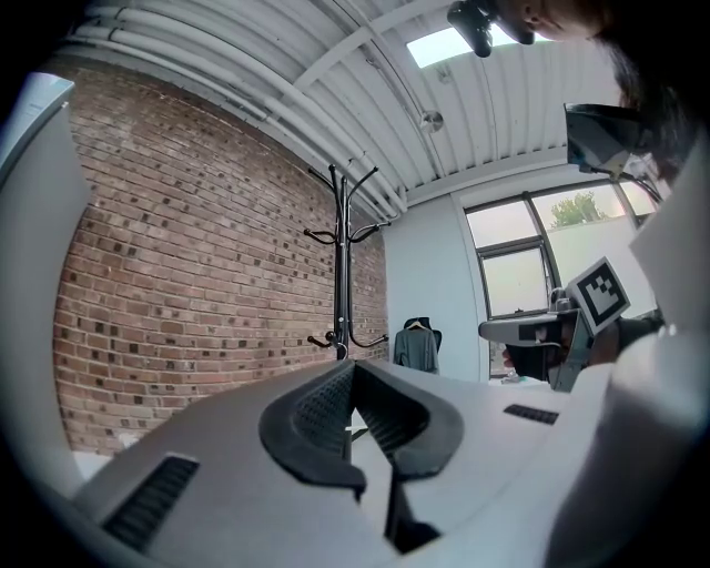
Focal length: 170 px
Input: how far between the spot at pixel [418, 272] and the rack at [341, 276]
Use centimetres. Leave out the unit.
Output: 178.3
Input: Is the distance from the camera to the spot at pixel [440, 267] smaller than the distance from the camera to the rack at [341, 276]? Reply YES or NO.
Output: NO
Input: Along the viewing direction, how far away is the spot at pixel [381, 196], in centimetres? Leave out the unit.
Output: 183.3
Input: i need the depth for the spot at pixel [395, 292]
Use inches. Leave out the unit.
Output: 86.5
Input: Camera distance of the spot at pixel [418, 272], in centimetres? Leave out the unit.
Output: 206.5
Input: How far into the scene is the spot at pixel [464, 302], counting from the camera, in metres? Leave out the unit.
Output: 1.670
